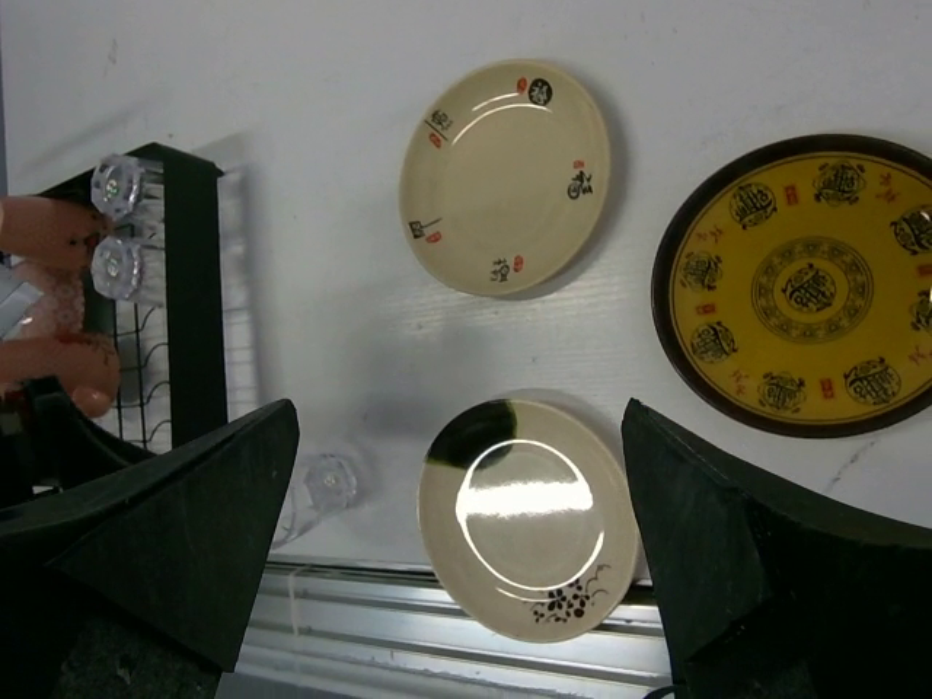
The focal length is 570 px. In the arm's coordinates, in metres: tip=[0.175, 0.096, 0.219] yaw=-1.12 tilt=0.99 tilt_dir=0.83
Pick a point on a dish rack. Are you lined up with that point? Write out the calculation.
Dish rack: pixel (190, 348)
Where the gripper would land, going straight down: (652, 381)
Error right in the picture ≈ -0.346 m
Error up in the picture ≈ 0.021 m
Picture right, in the arm's axes = (cos(yaw), sin(yaw)) = (cos(-1.12), sin(-1.12)) = (0.436, -0.900)
Picture up, in the arm's axes = (-sin(yaw), cos(yaw)) = (0.900, 0.436)
Move = error right × picture right + error up × picture up = -0.346 × (0.436, -0.900) + 0.021 × (0.900, 0.436) = (-0.132, 0.321) m
New position = tip + move = (0.175, 0.096) + (-0.132, 0.321) = (0.043, 0.417) m
Length of the move = √((-0.132)² + 0.321²) = 0.347 m
Lined up (within 0.02 m)? 0.347 ≥ 0.02, so no
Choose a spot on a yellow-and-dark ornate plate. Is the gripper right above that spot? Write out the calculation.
Yellow-and-dark ornate plate: pixel (794, 262)
Where the gripper would land, going straight down: (652, 381)
Error right in the picture ≈ 0.074 m
Error up in the picture ≈ 0.064 m
Picture right, in the arm's axes = (cos(yaw), sin(yaw)) = (cos(-1.12), sin(-1.12)) = (0.436, -0.900)
Picture up, in the arm's axes = (-sin(yaw), cos(yaw)) = (0.900, 0.436)
Move = error right × picture right + error up × picture up = 0.074 × (0.436, -0.900) + 0.064 × (0.900, 0.436) = (0.090, -0.039) m
New position = tip + move = (0.175, 0.096) + (0.090, -0.039) = (0.265, 0.057) m
Length of the move = √(0.090² + (-0.039)²) = 0.098 m
Lined up (within 0.02 m)? 0.098 ≥ 0.02, so no
